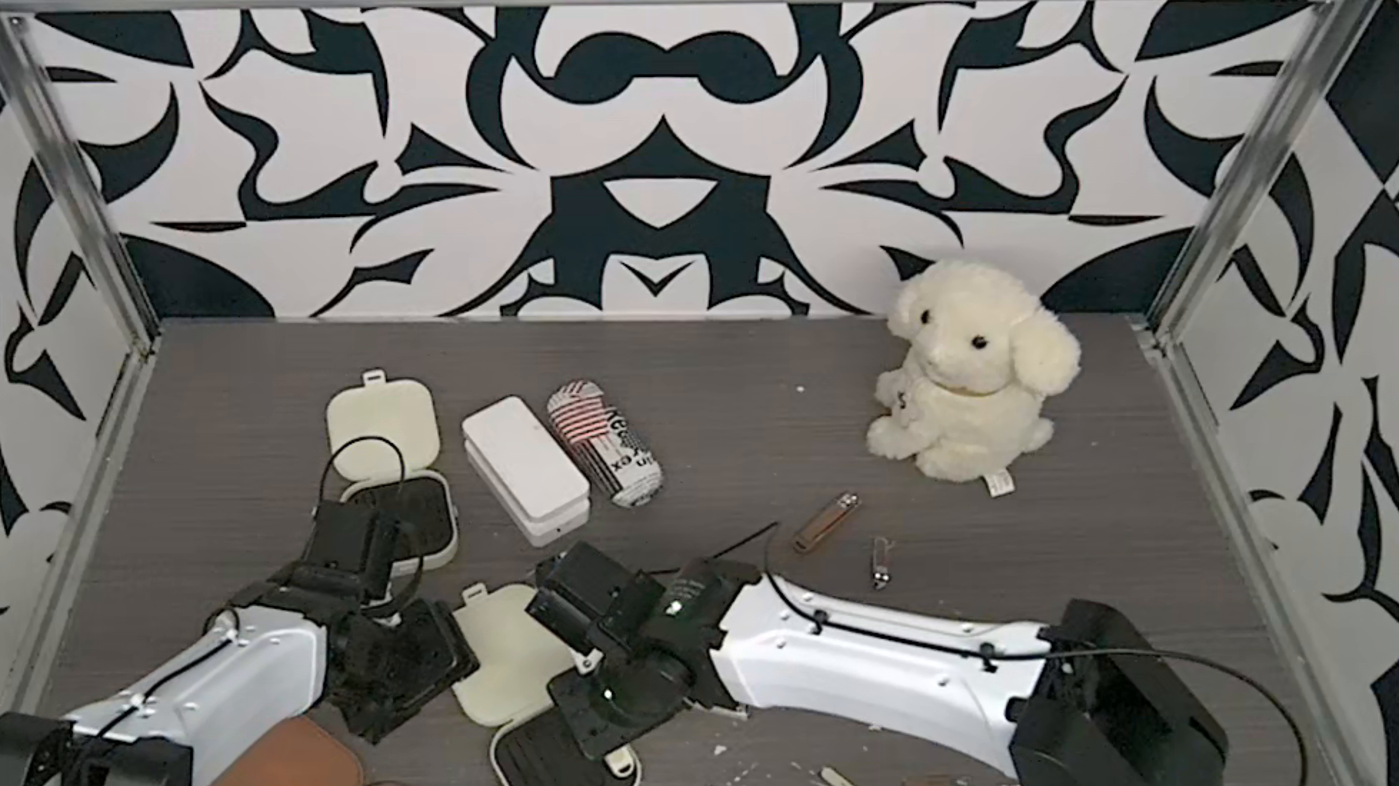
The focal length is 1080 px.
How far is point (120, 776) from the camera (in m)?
0.46
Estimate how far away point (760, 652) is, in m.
0.59
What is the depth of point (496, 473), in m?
1.04
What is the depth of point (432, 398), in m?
1.12
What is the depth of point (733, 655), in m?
0.60
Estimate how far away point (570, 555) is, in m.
0.70
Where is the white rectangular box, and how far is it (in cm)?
(505, 439), 106.4 cm
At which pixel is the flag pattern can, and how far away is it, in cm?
(582, 413), 110.3 cm
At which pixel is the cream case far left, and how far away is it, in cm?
(385, 429), 111.3 cm
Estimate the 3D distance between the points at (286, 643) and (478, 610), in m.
0.34
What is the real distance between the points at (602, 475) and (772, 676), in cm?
48.5
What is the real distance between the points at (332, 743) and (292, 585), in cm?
20.8
